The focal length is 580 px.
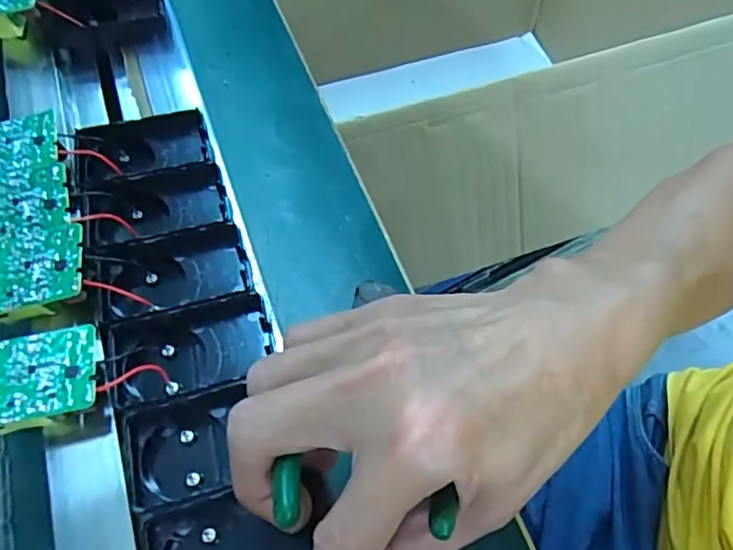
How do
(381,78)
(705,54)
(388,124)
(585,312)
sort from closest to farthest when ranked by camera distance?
(585,312) < (388,124) < (705,54) < (381,78)

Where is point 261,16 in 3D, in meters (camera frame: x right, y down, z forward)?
(-0.089, -0.220, 0.487)

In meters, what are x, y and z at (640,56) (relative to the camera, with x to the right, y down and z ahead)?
(0.254, -0.203, 0.517)

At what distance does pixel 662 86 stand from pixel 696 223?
0.33 metres

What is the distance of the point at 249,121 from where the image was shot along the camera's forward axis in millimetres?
432

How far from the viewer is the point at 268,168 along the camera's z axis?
0.41 meters

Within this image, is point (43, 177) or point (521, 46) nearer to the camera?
point (43, 177)

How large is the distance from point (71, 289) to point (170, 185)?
0.09 meters

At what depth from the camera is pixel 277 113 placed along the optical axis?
0.44 meters

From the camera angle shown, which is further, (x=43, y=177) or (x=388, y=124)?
(x=388, y=124)

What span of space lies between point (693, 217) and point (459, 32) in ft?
3.25

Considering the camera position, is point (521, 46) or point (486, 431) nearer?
point (486, 431)

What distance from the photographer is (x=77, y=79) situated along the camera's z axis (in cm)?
38.6

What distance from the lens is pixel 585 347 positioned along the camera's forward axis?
0.690 feet

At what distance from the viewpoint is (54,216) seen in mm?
282

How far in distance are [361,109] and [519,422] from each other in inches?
34.84

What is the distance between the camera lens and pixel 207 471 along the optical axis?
0.26 metres

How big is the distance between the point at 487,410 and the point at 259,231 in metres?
0.24

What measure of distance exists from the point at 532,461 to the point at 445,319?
0.189 feet

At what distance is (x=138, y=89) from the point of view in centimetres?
39.0

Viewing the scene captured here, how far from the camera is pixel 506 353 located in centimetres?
20.0

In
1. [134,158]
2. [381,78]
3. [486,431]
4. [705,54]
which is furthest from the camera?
[381,78]

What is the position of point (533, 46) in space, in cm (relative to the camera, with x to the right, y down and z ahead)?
(30.4, -41.5, 101.8)
